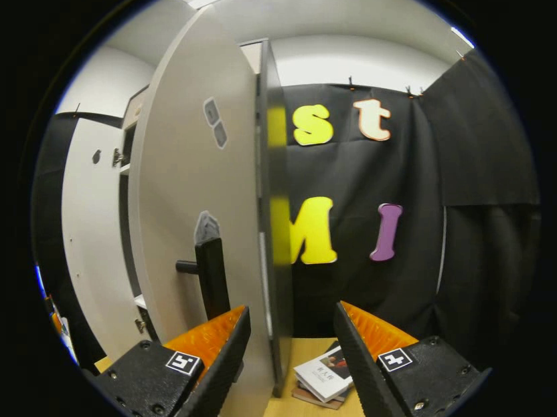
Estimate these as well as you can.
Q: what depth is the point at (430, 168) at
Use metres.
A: Approximately 0.725m.
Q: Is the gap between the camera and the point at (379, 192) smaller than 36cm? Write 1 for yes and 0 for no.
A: 0
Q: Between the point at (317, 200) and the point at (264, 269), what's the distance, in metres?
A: Approximately 0.536m.
